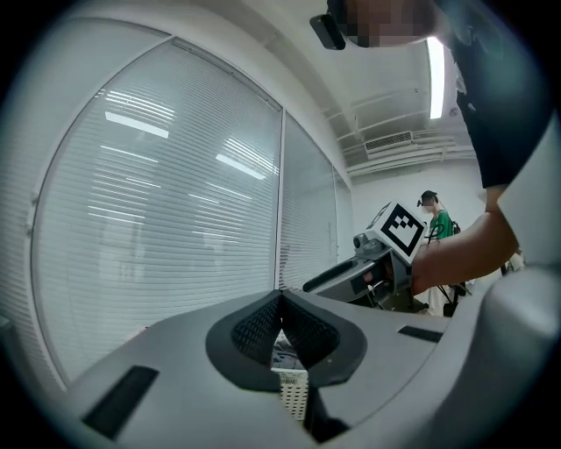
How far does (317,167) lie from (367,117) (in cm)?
171.7

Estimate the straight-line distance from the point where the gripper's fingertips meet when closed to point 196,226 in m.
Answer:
0.501

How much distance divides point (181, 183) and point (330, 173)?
5.480 feet

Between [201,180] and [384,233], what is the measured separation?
0.615m

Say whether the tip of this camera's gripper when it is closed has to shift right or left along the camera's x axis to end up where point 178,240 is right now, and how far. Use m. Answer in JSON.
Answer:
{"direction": "left", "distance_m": 0.385}

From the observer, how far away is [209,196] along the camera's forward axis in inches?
20.35

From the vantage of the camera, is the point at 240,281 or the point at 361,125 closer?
the point at 240,281

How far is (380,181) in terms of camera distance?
2225 mm

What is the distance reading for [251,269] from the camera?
65.1 cm

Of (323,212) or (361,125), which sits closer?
(323,212)

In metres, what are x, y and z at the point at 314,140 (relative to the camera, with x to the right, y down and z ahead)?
(0.382, -0.971, 1.325)

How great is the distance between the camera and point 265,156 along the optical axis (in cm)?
76.6

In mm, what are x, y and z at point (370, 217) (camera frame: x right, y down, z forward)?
(1706, -157, 2234)

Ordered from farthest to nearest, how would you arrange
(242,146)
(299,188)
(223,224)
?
(299,188)
(242,146)
(223,224)

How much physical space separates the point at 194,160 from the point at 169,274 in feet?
1.514

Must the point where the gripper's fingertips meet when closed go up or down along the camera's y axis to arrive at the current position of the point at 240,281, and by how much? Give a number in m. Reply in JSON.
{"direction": "down", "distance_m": 0.214}

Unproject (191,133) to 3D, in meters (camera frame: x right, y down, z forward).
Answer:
(-0.392, -0.408, 0.448)

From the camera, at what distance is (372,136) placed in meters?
2.012

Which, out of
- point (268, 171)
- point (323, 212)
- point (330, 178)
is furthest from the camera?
point (330, 178)

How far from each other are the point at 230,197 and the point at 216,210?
0.295ft

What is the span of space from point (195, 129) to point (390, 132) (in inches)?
125.08

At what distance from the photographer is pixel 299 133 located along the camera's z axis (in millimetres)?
1106

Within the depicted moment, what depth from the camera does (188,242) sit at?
447mm

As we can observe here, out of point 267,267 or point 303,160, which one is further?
point 303,160

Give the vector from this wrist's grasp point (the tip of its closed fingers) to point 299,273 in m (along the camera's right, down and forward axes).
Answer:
(0.128, 0.289, 0.814)

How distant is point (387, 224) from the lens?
0.465 ft

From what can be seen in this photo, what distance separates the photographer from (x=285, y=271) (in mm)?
809
